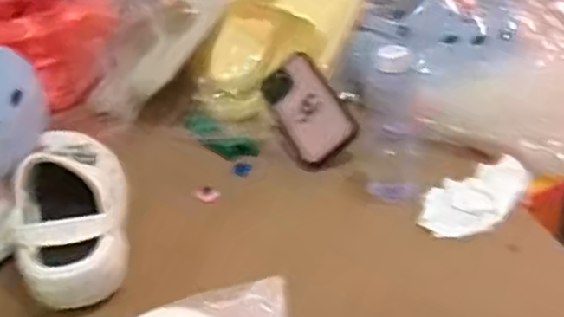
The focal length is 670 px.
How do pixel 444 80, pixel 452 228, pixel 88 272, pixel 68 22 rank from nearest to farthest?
1. pixel 88 272
2. pixel 452 228
3. pixel 444 80
4. pixel 68 22

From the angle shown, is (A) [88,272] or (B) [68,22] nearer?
(A) [88,272]

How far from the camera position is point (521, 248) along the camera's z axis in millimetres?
670

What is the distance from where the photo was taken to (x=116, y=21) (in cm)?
93.4

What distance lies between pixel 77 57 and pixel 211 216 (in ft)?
1.117

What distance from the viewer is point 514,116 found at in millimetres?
784

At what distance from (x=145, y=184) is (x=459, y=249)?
0.360 metres

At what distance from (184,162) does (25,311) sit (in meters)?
0.252

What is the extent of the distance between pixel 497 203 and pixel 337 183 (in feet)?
0.590

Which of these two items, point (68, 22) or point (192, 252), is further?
point (68, 22)

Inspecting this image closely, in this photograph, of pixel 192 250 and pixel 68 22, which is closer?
pixel 192 250

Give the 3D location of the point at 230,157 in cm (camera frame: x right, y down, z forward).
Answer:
(-6.2, -0.2, 81.9)

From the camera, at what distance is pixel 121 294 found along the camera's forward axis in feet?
2.215

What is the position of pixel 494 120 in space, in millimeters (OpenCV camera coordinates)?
(250, -44, 776)

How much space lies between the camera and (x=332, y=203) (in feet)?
2.442

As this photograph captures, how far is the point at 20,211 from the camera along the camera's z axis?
67.8 cm

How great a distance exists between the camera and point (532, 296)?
61.7 centimetres

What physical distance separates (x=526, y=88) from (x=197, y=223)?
0.432 metres

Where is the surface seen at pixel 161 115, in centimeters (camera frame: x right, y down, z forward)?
(-16.0, -5.7, 89.6)

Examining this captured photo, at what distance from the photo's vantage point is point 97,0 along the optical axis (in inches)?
36.37

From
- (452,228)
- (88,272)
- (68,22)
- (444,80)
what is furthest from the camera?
(68,22)

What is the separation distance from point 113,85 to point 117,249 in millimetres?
354

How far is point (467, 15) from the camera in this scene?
2.757ft
